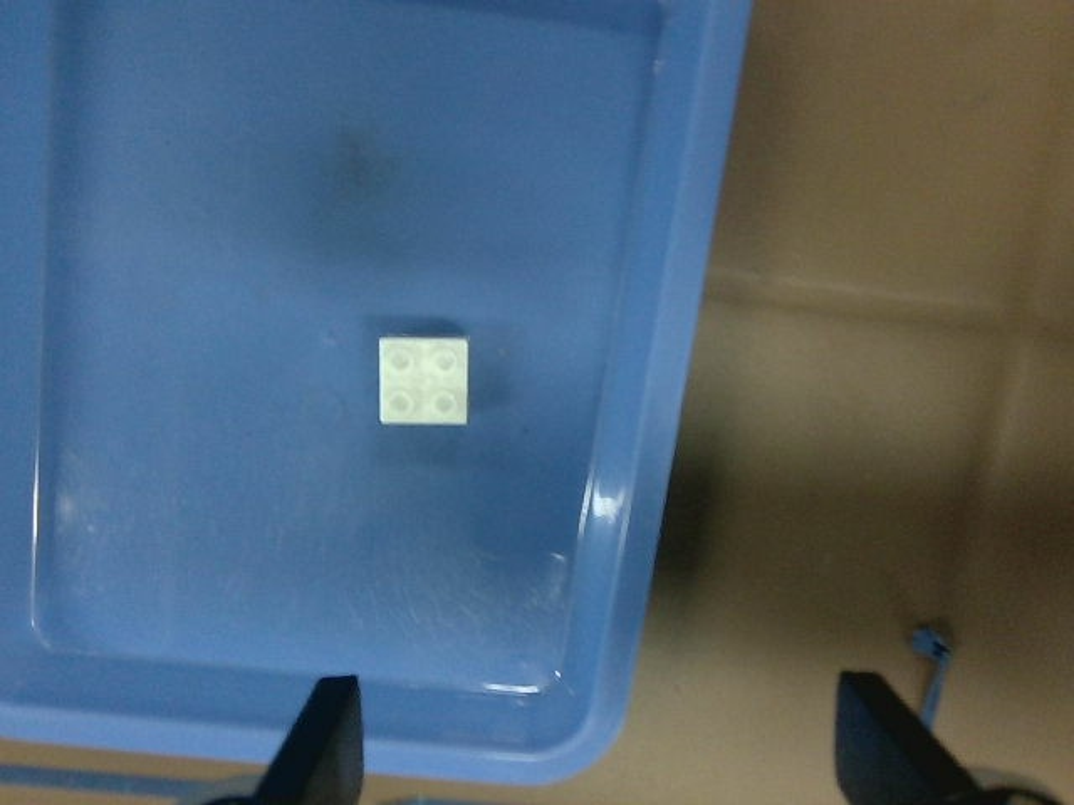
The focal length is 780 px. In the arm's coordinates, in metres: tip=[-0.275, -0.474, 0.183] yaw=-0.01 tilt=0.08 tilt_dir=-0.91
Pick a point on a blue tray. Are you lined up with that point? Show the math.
Blue tray: pixel (252, 192)
Where the gripper would land: (548, 465)
Error right in the image ≈ -0.119 m
Error up in the image ≈ 0.117 m
Image right, in the arm's axes = (cos(yaw), sin(yaw)) = (cos(-0.01), sin(-0.01)) = (1.000, -0.010)
Image up, in the arm's axes = (-sin(yaw), cos(yaw)) = (0.010, 1.000)
Move = error right × image right + error up × image up = -0.119 × (1.000, -0.010) + 0.117 × (0.010, 1.000) = (-0.118, 0.118) m
Target = tip + move = (-0.275, -0.474) + (-0.118, 0.118) = (-0.393, -0.356) m
Length of the move = √((-0.118)² + 0.118²) = 0.167 m
Lined up (within 0.02 m)? 0.167 ≥ 0.02, so no
